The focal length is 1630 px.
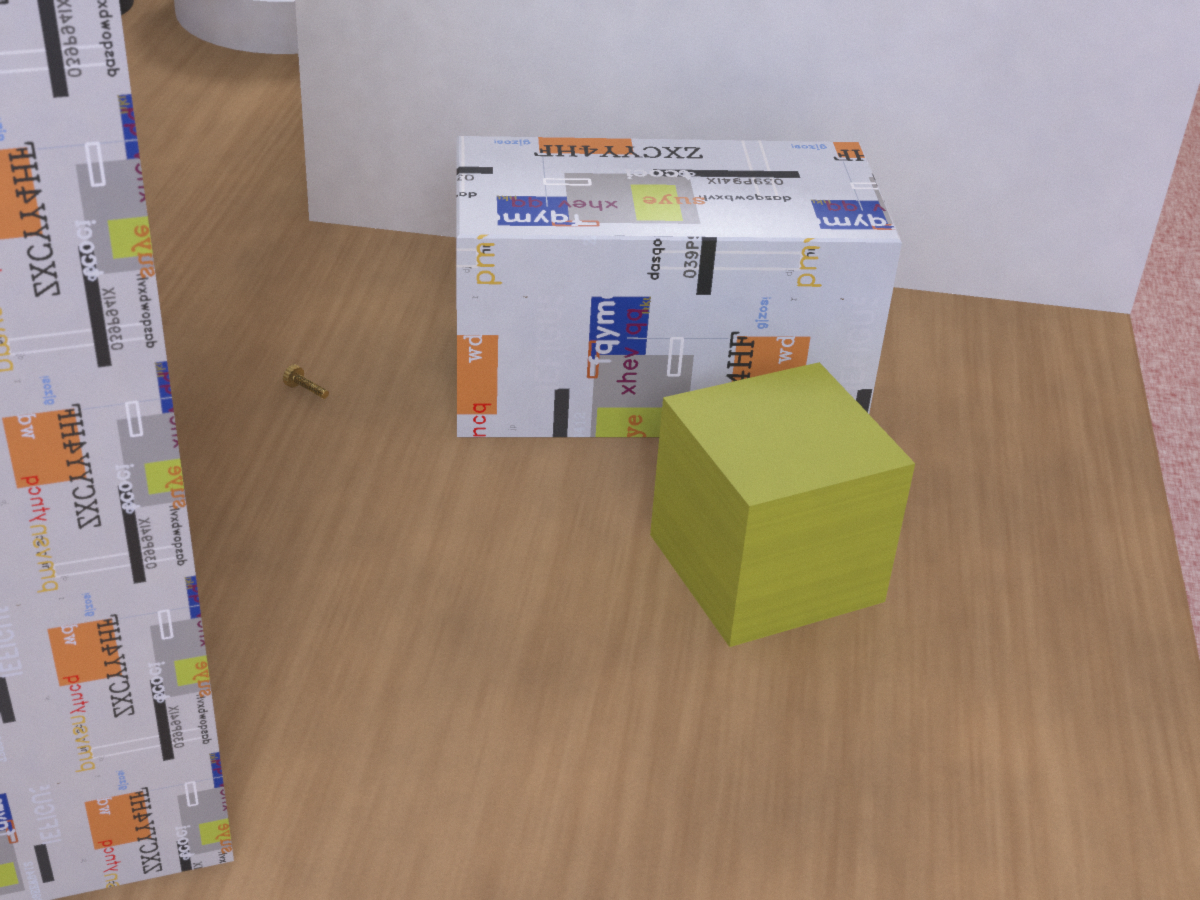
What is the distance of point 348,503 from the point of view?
0.475 meters

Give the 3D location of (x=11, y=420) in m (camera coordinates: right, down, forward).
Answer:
(-0.103, -0.005, 0.284)

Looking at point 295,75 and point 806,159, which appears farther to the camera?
point 295,75

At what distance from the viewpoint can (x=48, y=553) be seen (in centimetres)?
30.4

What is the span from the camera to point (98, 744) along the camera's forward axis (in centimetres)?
33.7

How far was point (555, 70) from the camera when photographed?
1.814 feet

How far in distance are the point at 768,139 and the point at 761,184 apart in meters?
0.073

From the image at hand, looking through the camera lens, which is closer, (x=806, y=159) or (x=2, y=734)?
(x=2, y=734)

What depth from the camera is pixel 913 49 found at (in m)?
0.532

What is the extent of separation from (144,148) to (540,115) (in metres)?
0.176

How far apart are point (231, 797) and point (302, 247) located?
0.833ft

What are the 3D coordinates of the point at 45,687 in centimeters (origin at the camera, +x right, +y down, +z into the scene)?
(-11.0, 4.7, 32.3)

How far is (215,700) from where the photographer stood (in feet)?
1.349

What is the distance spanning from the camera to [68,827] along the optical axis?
0.349 meters

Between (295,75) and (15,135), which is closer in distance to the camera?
(15,135)

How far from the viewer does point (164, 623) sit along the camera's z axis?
32.3 centimetres

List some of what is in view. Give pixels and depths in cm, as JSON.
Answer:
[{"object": "bolt", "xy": [298, 378], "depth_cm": 51.5}, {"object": "cube", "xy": [778, 501], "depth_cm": 41.0}]

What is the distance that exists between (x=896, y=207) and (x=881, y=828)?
0.252 metres
